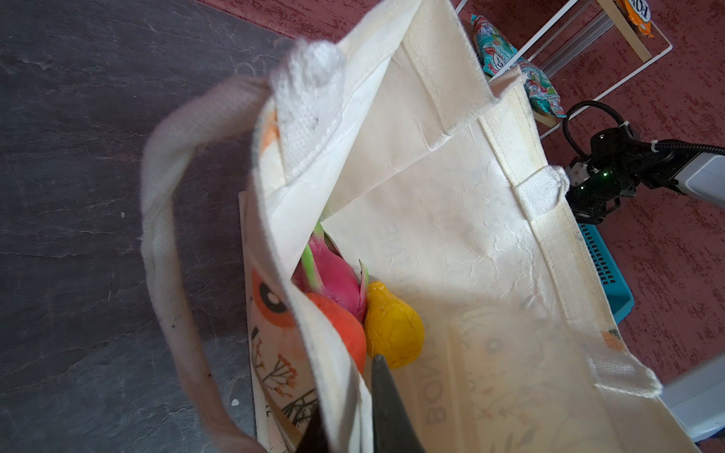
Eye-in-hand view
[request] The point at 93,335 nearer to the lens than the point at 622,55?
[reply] Yes.
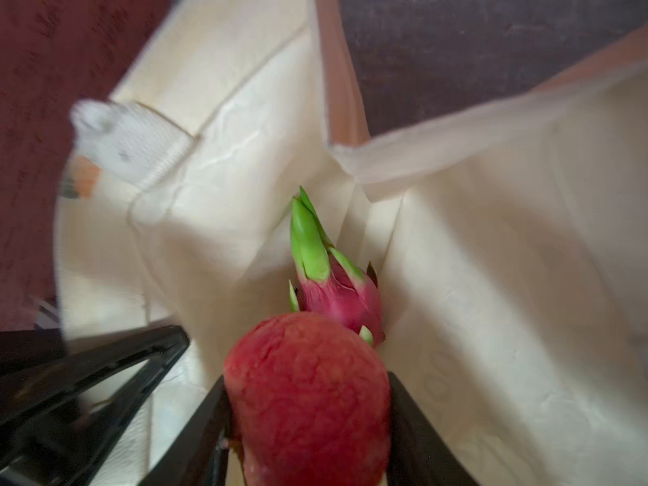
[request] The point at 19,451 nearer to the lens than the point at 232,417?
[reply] No.
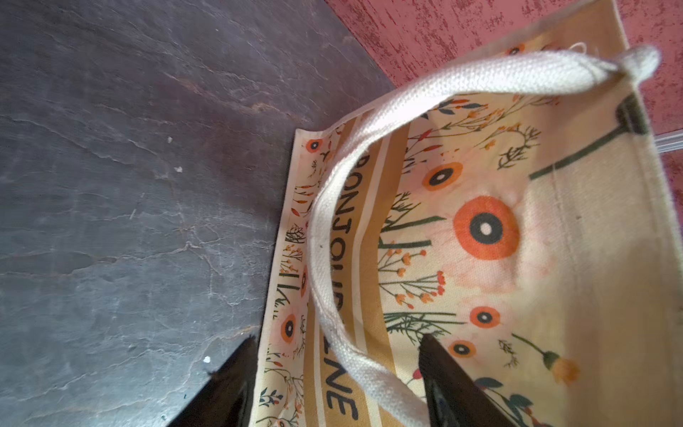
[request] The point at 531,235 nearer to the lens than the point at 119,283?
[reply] Yes.
